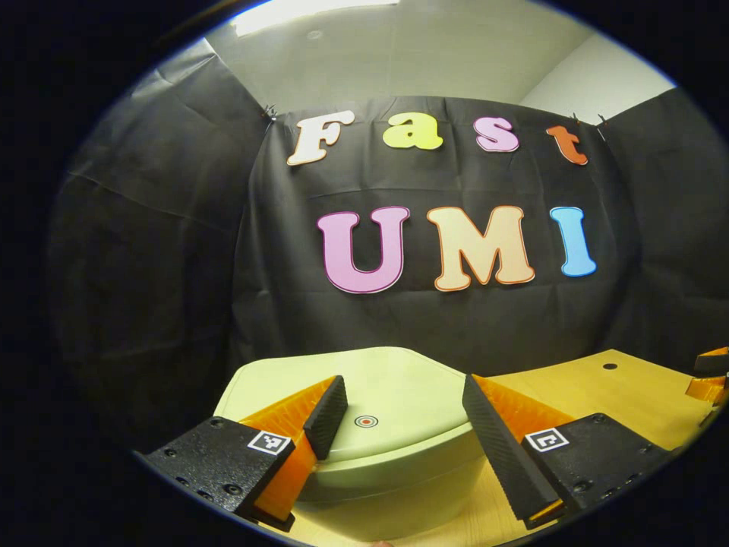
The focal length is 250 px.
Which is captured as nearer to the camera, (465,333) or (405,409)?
(405,409)

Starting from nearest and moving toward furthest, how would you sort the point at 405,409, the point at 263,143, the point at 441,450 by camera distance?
the point at 441,450 → the point at 405,409 → the point at 263,143

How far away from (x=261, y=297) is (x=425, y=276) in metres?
0.54

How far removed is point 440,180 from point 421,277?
0.37 metres

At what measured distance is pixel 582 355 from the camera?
1.805 feet

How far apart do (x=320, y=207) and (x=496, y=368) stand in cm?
81.0

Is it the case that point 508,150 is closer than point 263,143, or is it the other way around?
point 508,150

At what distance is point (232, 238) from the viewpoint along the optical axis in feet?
2.42

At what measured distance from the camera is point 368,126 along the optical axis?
76.3cm

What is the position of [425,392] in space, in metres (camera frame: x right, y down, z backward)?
(0.040, 0.096, -0.147)

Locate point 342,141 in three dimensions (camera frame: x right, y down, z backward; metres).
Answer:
(-0.102, -0.546, -0.762)

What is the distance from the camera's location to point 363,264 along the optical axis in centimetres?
70.5

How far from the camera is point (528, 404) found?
0.271 ft

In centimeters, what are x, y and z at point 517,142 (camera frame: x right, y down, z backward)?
(55.2, -57.7, -64.6)

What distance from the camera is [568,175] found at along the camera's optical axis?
0.58m

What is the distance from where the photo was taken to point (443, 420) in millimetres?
109

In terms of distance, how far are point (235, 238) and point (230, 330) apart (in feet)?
1.17

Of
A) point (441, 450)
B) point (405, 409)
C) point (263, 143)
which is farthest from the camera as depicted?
point (263, 143)

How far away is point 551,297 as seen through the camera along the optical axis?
23.54 inches

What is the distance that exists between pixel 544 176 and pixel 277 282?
1026mm

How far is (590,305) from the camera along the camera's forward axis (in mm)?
553

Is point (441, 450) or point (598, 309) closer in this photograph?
point (441, 450)

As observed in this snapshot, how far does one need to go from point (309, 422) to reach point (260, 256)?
76.1cm
